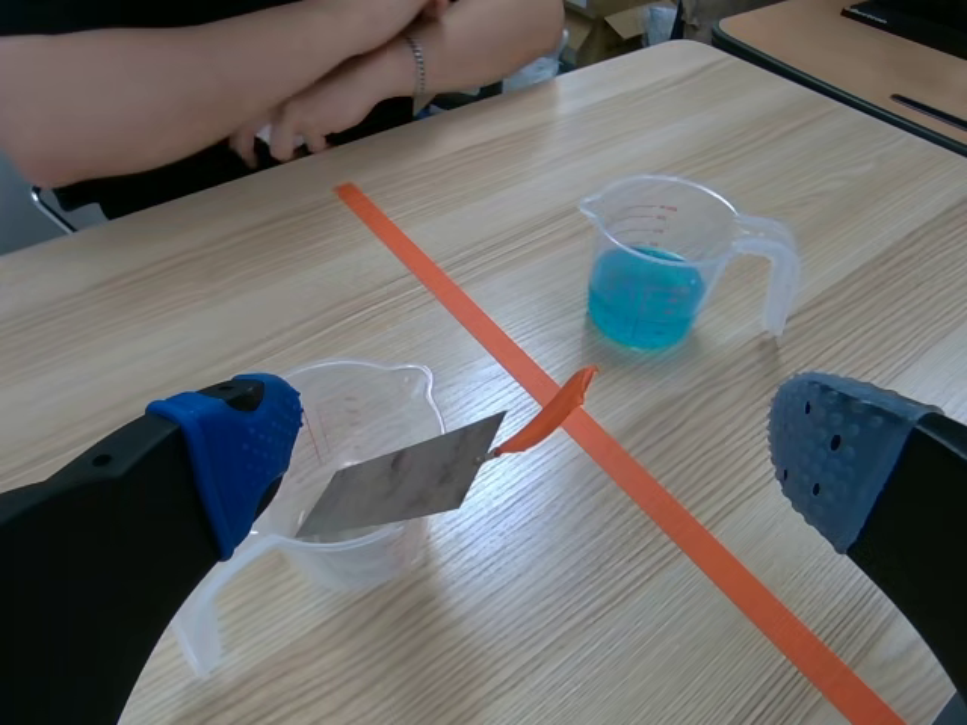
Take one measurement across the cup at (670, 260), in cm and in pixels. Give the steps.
Actual size ≈ 12.0 cm
Endpoints: (593, 267), (795, 249)
Apparent size = √((795 - 593)² + (267 - 249)²) = 203 px
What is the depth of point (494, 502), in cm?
33.2
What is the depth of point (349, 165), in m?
0.546
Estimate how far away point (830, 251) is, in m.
0.487
